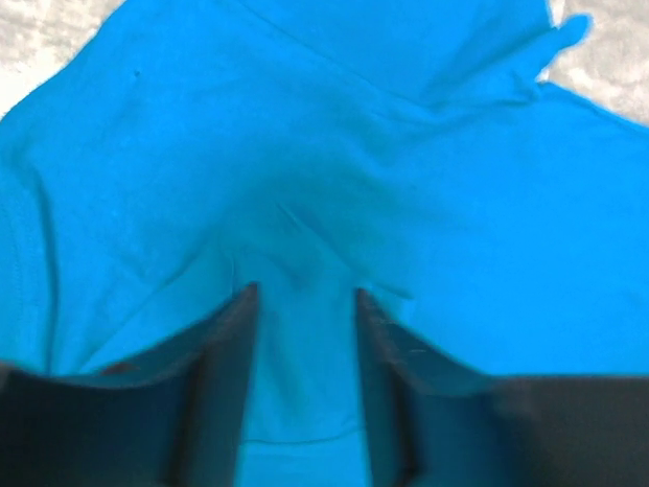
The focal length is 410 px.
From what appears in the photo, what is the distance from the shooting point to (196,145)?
0.215 metres

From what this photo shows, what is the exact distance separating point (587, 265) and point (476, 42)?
197 mm

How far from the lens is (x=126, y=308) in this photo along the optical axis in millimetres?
218

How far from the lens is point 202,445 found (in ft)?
0.264

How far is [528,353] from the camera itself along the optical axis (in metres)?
0.321

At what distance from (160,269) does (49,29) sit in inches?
4.82

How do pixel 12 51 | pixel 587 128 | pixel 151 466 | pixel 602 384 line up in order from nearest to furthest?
pixel 602 384 < pixel 151 466 < pixel 12 51 < pixel 587 128

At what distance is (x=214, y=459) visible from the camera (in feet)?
0.292

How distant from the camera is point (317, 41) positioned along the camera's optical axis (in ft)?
0.734

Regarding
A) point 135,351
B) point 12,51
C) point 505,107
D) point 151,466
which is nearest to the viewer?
point 151,466

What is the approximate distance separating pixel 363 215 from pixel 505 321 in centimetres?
14.5

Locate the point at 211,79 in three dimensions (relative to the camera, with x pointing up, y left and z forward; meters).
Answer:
(0.084, 0.058, 0.211)

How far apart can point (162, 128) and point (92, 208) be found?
54mm

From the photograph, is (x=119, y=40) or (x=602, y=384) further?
(x=119, y=40)

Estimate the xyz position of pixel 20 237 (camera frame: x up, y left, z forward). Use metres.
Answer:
(0.003, 0.147, 0.195)

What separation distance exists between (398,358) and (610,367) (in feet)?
1.229

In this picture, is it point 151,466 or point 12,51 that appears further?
point 12,51

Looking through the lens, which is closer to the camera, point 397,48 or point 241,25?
point 241,25

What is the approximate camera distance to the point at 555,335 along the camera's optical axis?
327mm

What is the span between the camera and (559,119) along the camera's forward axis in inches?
11.26

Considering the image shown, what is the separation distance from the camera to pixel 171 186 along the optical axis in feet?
0.703

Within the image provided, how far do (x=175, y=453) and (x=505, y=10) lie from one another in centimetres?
29.1

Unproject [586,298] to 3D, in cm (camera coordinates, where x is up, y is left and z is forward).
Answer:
(-4.5, -21.3, 33.0)
